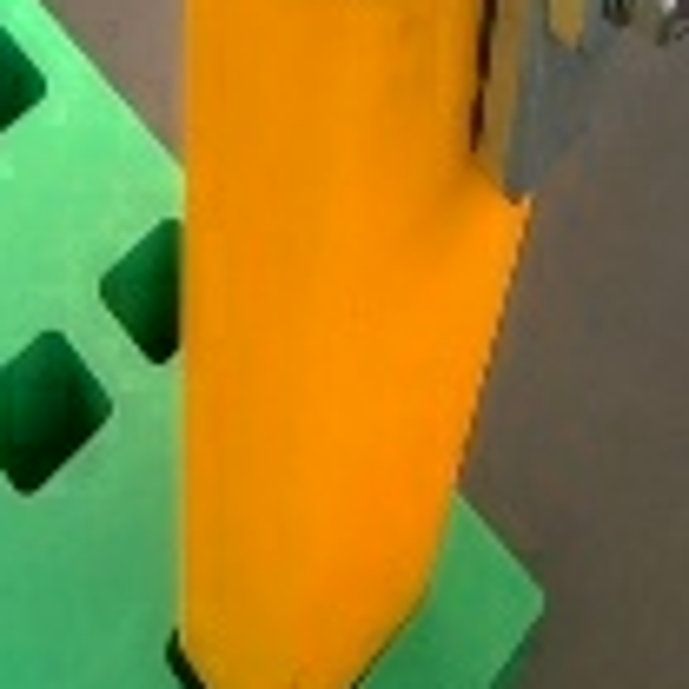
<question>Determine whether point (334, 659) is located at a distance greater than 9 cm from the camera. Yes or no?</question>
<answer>yes</answer>
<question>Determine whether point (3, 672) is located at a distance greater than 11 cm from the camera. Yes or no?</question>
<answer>yes</answer>
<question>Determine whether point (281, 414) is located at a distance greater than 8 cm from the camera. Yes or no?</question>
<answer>yes</answer>
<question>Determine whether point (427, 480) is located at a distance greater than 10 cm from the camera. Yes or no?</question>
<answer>yes</answer>
